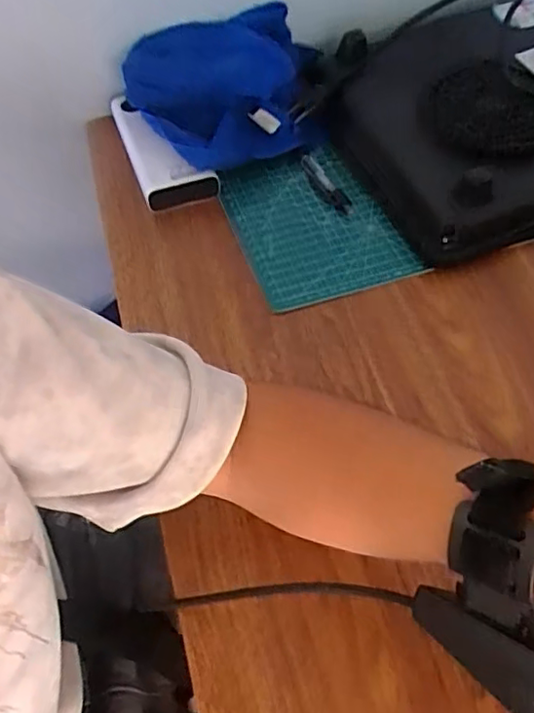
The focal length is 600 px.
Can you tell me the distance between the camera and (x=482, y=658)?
25.1 centimetres

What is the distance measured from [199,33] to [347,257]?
0.950ft

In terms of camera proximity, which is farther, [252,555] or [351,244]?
[351,244]

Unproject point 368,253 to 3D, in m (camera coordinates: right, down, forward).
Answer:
(0.088, -0.089, 0.514)

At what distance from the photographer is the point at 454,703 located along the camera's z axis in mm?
340

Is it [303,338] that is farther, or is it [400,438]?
[303,338]

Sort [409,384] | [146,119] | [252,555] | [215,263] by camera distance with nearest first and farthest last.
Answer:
1. [252,555]
2. [409,384]
3. [215,263]
4. [146,119]

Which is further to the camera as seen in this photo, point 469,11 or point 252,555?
point 469,11

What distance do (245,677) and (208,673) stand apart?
0.070 ft

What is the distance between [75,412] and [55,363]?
25 mm

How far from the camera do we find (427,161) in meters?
0.55

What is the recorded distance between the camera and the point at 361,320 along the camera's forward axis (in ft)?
1.55

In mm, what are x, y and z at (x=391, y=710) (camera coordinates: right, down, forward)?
(69, 197, 336)

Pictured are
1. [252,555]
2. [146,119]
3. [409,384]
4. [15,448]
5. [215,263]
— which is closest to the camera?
[15,448]

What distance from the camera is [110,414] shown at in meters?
0.29

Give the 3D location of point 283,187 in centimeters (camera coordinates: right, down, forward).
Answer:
(1.5, -16.1, 56.8)

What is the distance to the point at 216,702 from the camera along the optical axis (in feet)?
1.10

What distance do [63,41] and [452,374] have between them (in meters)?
0.55

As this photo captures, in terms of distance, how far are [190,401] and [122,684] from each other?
27.7 centimetres

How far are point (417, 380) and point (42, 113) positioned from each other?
1.858 ft

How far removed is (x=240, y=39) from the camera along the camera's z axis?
1.977ft

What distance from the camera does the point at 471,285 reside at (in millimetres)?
477

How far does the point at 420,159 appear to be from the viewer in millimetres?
552
